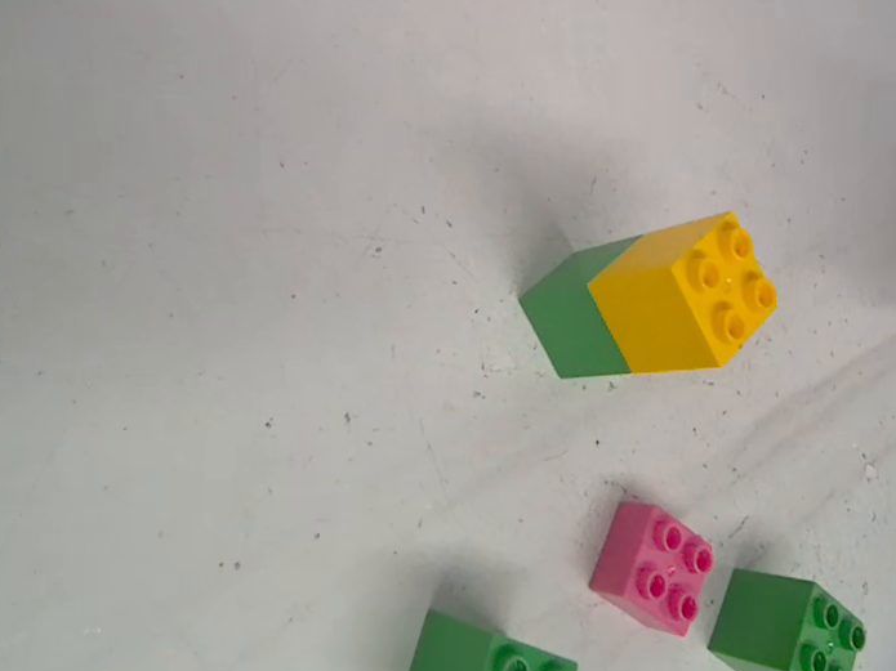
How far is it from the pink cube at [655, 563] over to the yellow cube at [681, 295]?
10.2 cm
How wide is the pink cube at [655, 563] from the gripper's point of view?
3.7 cm
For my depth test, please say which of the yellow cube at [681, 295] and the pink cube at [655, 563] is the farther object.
the pink cube
